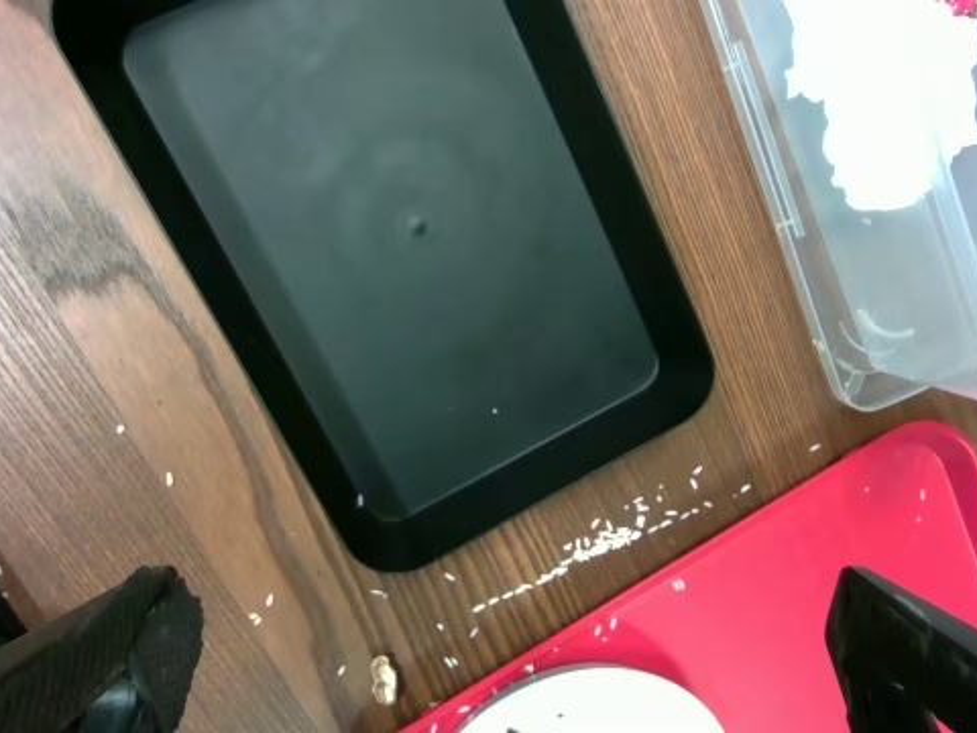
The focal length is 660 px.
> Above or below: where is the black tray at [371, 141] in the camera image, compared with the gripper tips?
above
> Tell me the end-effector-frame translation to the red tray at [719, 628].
right: 11.7 centimetres, then down: 22.6 centimetres, then forward: 20.1 centimetres
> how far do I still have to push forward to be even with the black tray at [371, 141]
24.6 centimetres
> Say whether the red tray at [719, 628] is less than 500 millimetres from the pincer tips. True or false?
true
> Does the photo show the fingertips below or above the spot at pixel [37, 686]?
above
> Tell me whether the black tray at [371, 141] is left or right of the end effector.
left
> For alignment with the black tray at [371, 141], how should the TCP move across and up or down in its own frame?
left: 6.5 centimetres, then up: 3.2 centimetres
